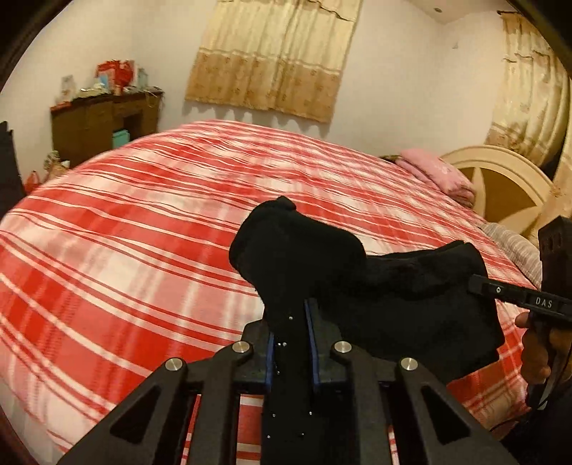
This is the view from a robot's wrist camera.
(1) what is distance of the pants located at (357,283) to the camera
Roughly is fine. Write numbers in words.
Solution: fourteen centimetres
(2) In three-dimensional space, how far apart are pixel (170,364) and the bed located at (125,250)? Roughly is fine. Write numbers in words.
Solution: nineteen centimetres
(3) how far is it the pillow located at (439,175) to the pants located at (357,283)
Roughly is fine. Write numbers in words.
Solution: one hundred thirty-seven centimetres
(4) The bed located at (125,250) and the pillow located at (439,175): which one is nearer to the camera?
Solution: the bed
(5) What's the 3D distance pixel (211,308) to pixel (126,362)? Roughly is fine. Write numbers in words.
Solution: ten centimetres
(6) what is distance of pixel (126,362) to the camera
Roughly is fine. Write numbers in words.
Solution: twelve centimetres
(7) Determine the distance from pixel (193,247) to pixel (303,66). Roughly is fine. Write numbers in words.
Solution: two hundred twenty-four centimetres
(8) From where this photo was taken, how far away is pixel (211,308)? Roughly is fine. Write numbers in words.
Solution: nineteen centimetres
